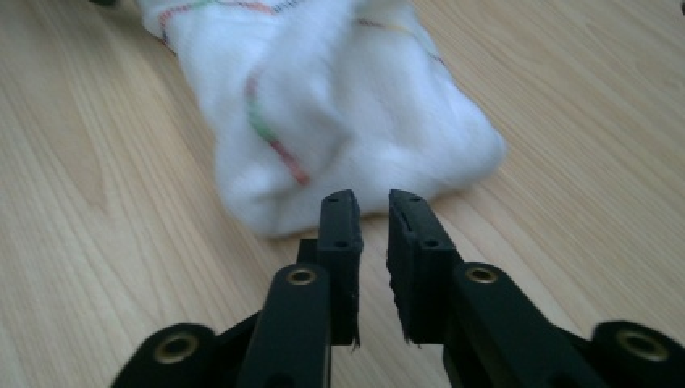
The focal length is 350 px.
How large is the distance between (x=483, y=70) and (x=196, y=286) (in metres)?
0.18

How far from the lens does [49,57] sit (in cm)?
16.1

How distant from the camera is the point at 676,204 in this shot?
6.81 inches

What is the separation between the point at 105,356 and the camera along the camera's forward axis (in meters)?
0.11

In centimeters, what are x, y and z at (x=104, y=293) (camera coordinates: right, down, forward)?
(-8.2, 3.4, 12.1)

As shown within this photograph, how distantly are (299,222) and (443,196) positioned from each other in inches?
2.73

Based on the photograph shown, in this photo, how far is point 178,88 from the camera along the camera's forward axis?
6.44 inches

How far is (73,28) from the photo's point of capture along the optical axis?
17.1 cm

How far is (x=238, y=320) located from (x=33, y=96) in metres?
0.13

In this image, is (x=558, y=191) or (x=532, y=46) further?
(x=532, y=46)

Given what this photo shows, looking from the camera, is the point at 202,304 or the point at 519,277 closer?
the point at 202,304

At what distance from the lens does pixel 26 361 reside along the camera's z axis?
110 millimetres

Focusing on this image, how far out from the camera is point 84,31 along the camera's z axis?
0.17 m

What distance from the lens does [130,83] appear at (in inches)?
6.34

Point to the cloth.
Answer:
(348, 113)

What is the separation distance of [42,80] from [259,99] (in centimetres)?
12.7

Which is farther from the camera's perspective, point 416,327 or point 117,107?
point 117,107

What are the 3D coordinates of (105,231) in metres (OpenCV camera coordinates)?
(-0.088, 0.014, 0.130)
